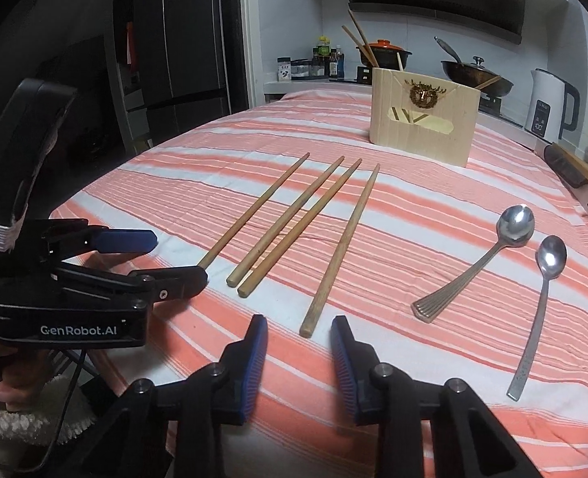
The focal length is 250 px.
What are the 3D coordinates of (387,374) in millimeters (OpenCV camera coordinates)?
(31, 44, 69)

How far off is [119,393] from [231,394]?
0.09m

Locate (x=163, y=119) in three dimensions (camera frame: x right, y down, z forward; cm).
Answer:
(-80.5, -75.0, 127.1)

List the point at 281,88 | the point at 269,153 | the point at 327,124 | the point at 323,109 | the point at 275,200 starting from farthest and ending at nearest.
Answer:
the point at 281,88
the point at 323,109
the point at 327,124
the point at 269,153
the point at 275,200

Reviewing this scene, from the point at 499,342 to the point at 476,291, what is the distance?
42mm

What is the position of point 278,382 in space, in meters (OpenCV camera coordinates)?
(-0.008, 0.065, 0.101)

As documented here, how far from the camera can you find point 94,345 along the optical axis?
0.224 feet

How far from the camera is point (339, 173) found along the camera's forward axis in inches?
10.74

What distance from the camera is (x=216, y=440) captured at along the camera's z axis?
0.156ft

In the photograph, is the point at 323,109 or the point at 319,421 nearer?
the point at 319,421

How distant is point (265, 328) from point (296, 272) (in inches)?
1.97

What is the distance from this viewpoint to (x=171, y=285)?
120 millimetres

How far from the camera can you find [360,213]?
0.680 feet

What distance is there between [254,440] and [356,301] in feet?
0.30

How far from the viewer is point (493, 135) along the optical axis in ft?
1.70

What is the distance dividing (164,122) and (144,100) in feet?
1.01

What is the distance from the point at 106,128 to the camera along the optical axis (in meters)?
3.01

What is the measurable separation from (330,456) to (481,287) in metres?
0.14

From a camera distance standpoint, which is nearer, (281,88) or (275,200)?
(275,200)

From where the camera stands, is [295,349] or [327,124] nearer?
[295,349]

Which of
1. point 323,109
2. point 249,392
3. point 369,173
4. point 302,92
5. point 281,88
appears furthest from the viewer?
point 281,88

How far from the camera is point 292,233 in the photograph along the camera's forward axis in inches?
7.44

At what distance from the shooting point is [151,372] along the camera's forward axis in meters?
0.10
